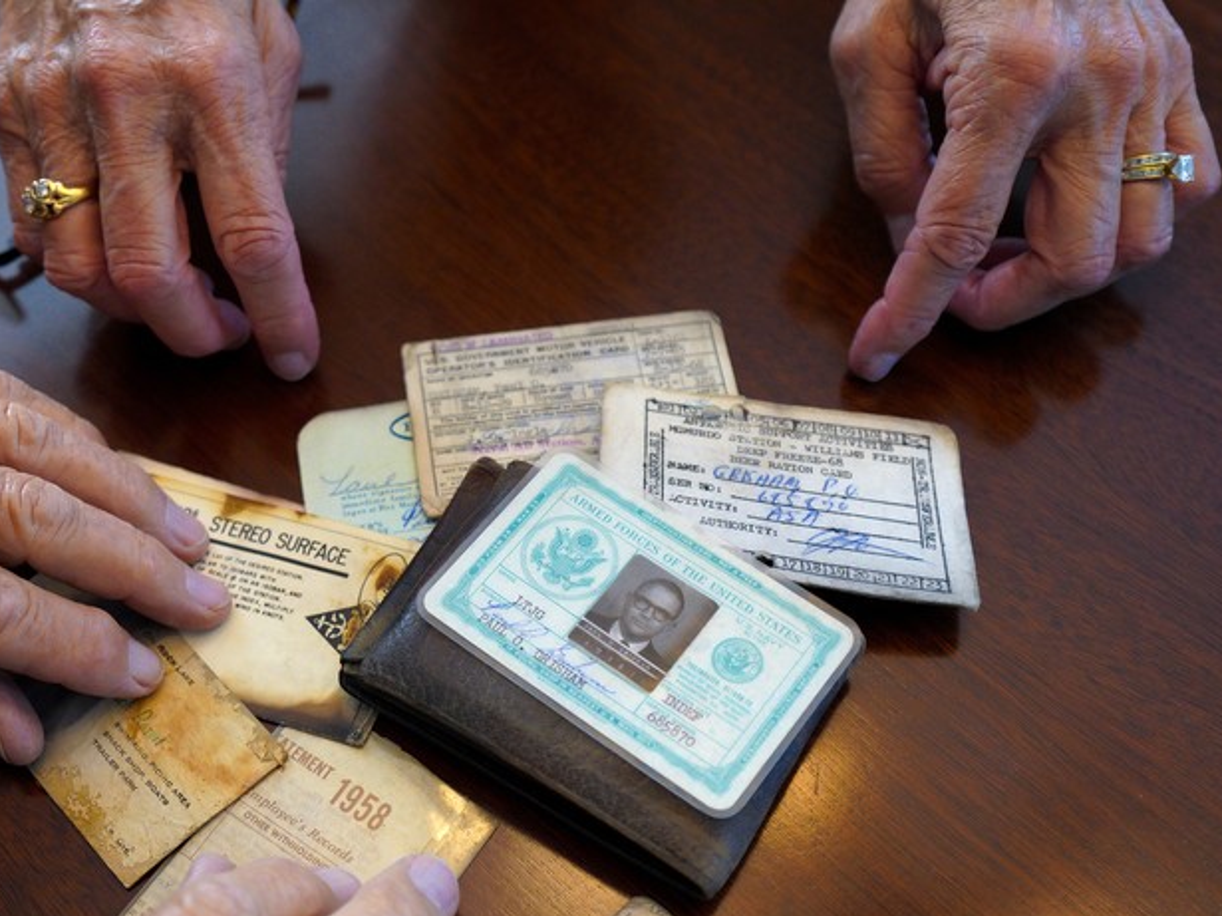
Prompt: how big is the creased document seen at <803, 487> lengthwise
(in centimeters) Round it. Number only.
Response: 9

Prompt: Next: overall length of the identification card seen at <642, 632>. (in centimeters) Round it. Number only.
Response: 9

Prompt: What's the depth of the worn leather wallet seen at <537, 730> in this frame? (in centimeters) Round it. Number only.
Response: 28

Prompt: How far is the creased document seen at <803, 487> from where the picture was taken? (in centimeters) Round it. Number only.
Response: 32

